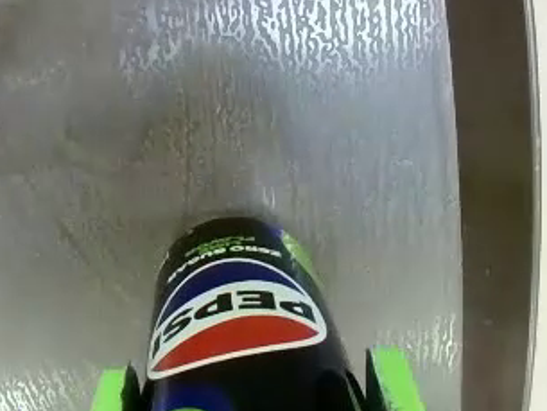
1. how far the upright can at (235, 350) from the surface at (481, 185)
Round it.
5 in
2. Which has the larger distance to the camera, the surface at (210, 307) or the surface at (372, 45)?
The surface at (372, 45)
3. More than 9 in between the camera and the upright can at (235, 350)?
Nope
4. Based on this photo, what's the distance between the surface at (257, 273) and the surface at (372, 45)? Round it.
3 in
5. Distance of the surface at (257, 273) from the lens? Round it.
6 in
6. What depth would a depth sensor at the camera report for the surface at (43, 6)? Round it.
7 in
